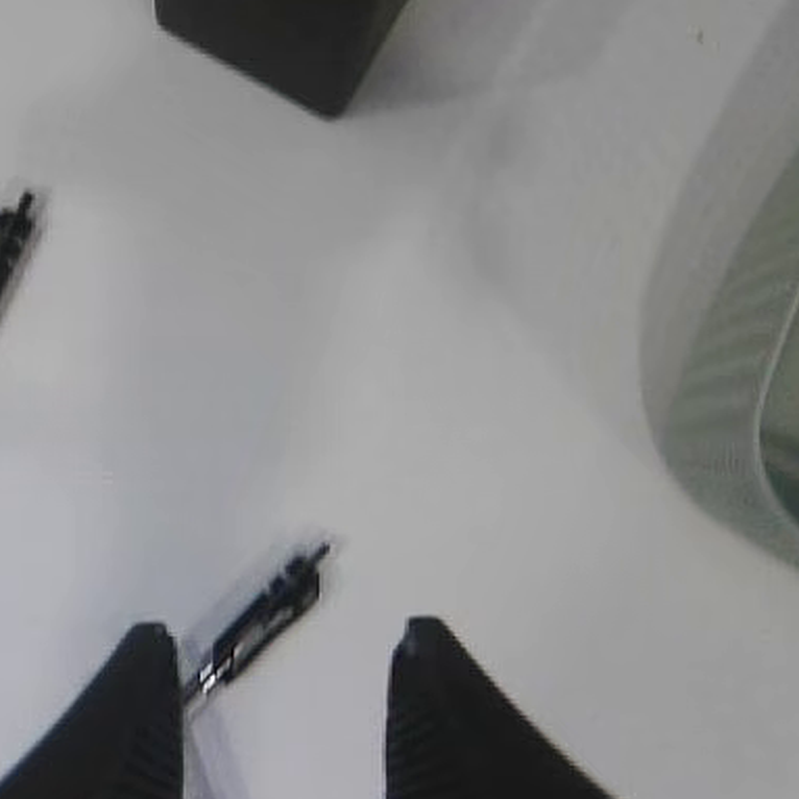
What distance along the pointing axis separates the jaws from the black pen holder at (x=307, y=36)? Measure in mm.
225 millimeters along the approach axis.

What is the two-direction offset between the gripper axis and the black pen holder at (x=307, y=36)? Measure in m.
It's 0.013 meters right and 0.055 meters up.

